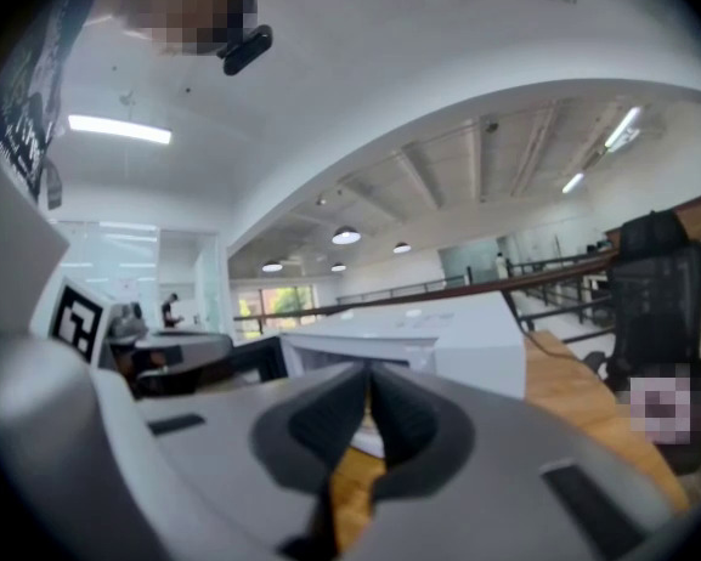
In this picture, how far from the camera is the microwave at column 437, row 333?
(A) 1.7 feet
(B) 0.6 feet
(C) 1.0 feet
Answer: B
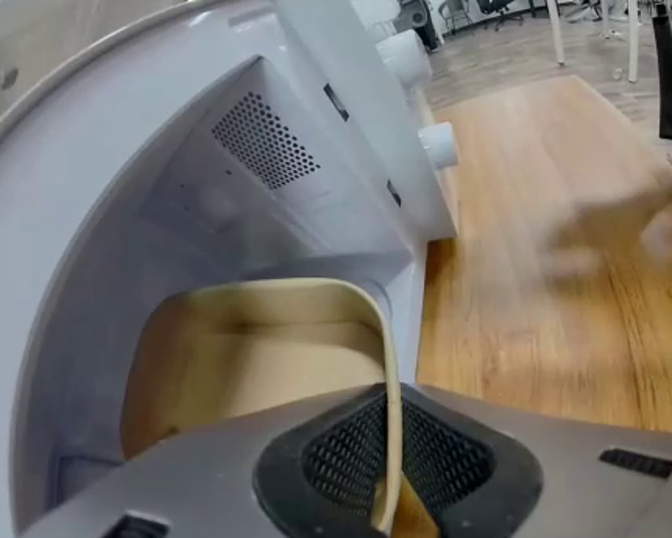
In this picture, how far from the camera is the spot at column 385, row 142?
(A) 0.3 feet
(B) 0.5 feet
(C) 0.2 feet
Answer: B
